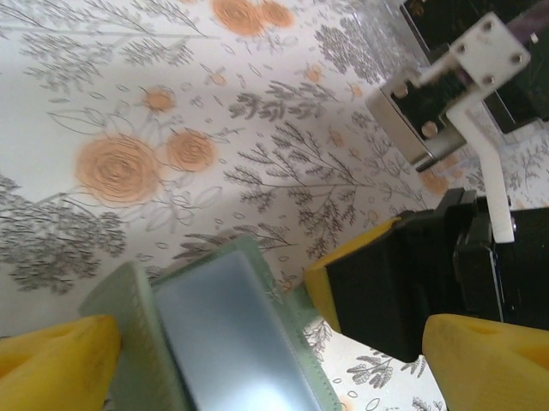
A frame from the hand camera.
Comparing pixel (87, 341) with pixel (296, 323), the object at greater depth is pixel (296, 323).
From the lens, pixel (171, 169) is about 19 centimetres away.
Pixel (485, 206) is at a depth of 15 centimetres.
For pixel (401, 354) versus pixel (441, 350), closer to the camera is pixel (441, 350).
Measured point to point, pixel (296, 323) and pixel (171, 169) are 11 centimetres apart.
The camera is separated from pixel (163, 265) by 17 centimetres.
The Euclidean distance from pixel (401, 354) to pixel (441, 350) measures 7 centimetres.
